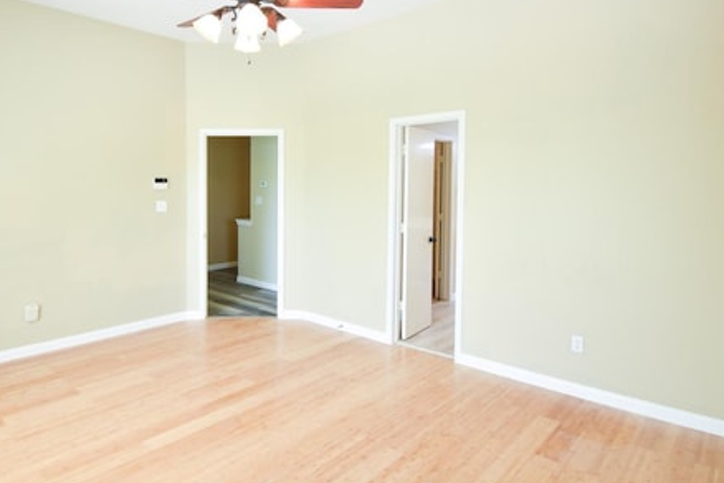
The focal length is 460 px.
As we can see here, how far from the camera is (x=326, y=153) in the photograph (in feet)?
16.0

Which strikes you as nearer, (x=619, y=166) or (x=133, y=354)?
(x=619, y=166)

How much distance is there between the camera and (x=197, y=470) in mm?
2503

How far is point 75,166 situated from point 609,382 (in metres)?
4.64

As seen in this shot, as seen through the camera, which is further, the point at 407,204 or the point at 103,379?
the point at 407,204

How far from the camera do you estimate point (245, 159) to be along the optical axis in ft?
26.8

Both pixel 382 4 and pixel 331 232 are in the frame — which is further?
pixel 331 232

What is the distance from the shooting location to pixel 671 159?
10.5 ft

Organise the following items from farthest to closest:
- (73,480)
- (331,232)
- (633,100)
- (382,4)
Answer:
(331,232), (382,4), (633,100), (73,480)

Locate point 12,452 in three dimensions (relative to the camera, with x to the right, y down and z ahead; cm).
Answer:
(-200, 120, 252)

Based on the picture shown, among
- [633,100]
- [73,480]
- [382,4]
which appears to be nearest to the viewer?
[73,480]

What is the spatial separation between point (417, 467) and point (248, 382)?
1472mm

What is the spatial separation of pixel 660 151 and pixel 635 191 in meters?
0.29

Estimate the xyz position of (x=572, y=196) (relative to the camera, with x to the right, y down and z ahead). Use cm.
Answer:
(148, -35, 356)

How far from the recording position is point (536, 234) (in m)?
3.75

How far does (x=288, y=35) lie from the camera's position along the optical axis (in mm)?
2630

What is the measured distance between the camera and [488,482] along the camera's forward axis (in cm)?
264

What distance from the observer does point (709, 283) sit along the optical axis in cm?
322

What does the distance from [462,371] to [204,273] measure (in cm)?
282

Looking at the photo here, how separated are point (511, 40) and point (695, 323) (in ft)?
7.46

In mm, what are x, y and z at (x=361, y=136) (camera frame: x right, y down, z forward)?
(-31, -1059, 4611)

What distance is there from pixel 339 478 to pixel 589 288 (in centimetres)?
219

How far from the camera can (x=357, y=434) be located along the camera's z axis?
298 centimetres
